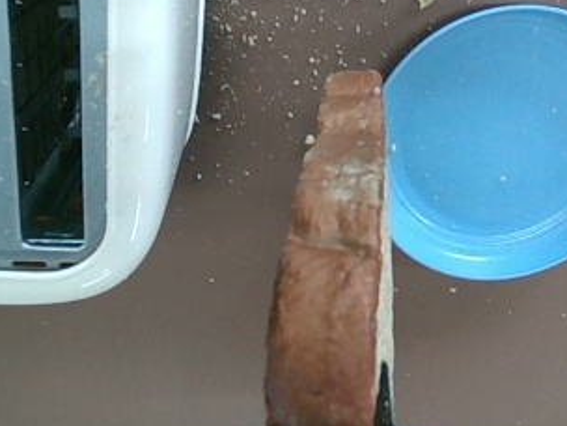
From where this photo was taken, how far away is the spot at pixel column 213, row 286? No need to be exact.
Its depth is about 53 cm.
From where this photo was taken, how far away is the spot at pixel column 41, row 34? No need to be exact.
Its depth is about 31 cm.
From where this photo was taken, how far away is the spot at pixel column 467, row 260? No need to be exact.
Its depth is about 51 cm.
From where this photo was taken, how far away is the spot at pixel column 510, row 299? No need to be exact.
Its depth is about 55 cm.
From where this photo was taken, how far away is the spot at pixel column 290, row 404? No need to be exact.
Its depth is about 12 cm.
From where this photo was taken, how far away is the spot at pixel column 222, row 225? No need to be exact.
Its depth is about 51 cm.
